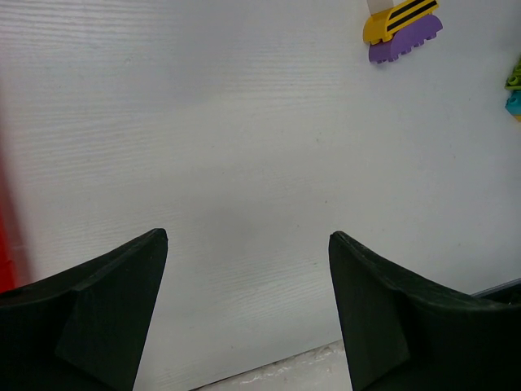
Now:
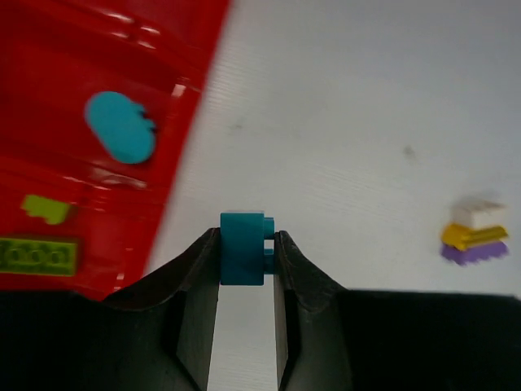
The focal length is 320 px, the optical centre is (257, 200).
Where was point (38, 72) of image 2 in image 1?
out of view
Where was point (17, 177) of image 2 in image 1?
out of view
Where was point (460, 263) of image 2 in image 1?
[392, 60]
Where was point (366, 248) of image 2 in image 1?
[279, 78]
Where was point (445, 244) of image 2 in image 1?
[371, 44]
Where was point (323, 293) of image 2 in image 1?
on the gripper
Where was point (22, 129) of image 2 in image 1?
out of view
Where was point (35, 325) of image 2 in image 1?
on the gripper
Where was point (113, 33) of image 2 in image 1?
out of view
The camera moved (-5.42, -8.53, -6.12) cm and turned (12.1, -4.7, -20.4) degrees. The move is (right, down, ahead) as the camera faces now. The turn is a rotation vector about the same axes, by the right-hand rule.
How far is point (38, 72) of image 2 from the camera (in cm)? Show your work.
Same point in image 1: out of view, so can't triangulate
Depth by eye ≈ 27.6 cm
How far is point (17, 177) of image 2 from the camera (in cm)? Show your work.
Same point in image 1: out of view, so can't triangulate
Depth by eye ≈ 22.1 cm
